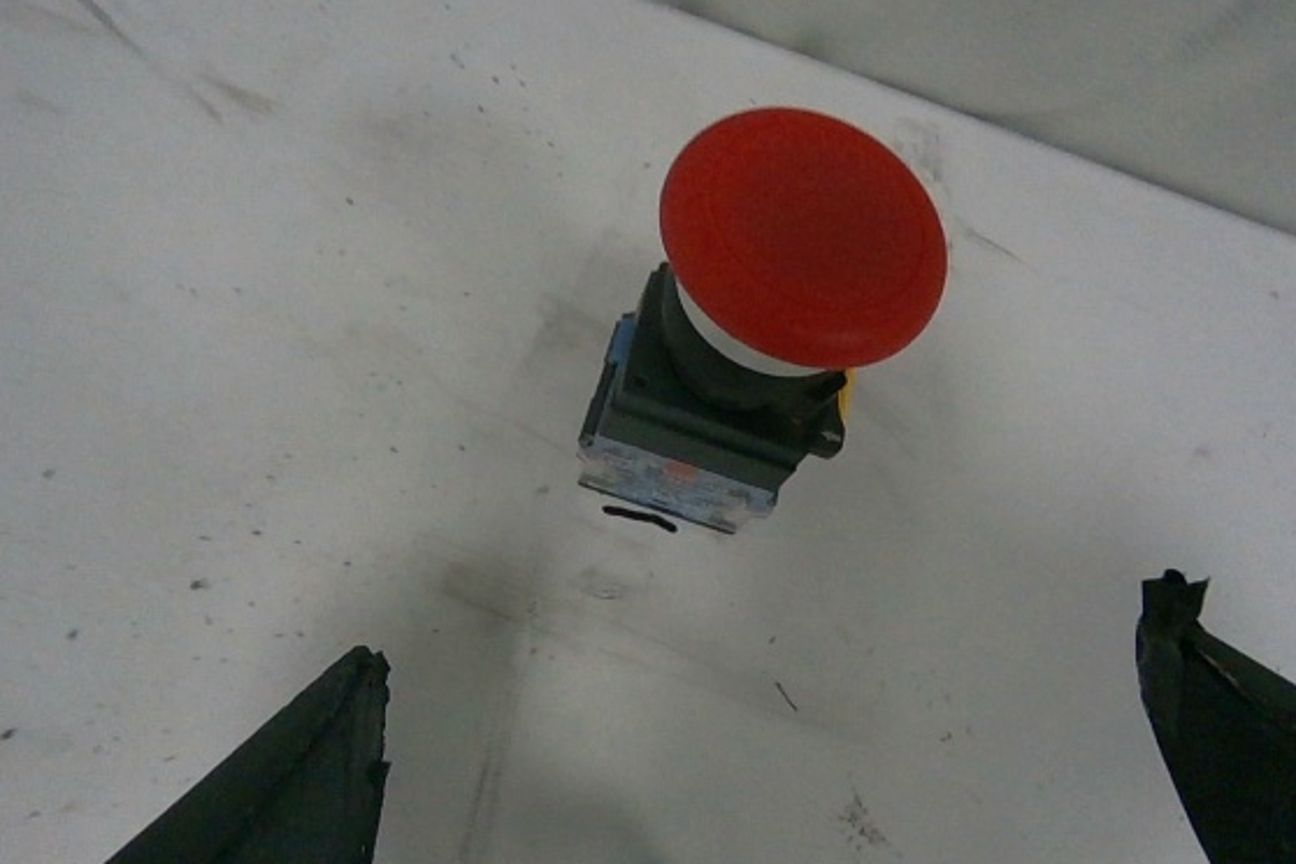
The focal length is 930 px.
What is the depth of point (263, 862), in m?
0.07
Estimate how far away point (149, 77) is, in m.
0.19
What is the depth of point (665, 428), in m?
0.15
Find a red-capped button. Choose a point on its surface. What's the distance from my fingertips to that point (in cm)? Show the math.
Where the fingertips would meet: pixel (724, 651), depth ≈ 10.0 cm
Red-capped button: pixel (802, 235), depth ≈ 11.5 cm
Forward = object depth - fingertip depth = 11.5 - 10.0 = 1.5 cm
Right of the fingertips ≈ 1.1 cm
Down from the fingertips ≈ -4.8 cm
Total distance = √(forward² + right² + down²) = √(1.5² + 1.1² + (-4.8)²) = 5.1 cm
